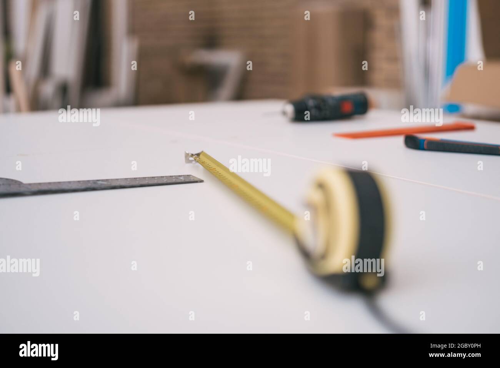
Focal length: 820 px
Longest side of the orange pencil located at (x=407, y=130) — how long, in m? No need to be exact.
0.21 m.
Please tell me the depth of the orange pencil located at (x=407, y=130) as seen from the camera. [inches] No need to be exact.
49 in.
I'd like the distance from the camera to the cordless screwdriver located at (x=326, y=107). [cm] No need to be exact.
136 cm.
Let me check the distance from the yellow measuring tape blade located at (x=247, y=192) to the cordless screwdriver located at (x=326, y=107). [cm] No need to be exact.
61 cm.
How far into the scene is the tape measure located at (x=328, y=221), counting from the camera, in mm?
629 mm.
